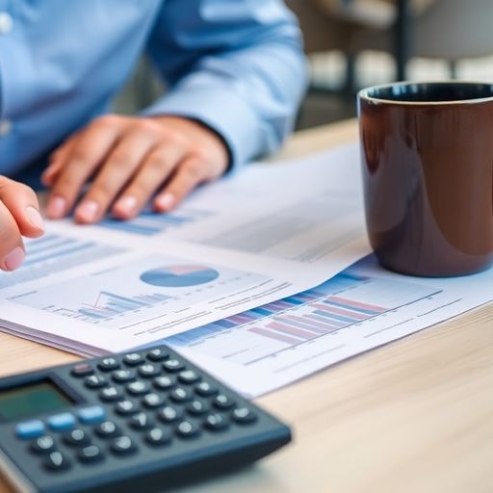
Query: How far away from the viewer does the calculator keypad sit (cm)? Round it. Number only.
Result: 57
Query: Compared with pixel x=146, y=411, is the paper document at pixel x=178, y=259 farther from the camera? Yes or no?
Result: Yes
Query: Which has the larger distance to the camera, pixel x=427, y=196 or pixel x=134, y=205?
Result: pixel x=134, y=205
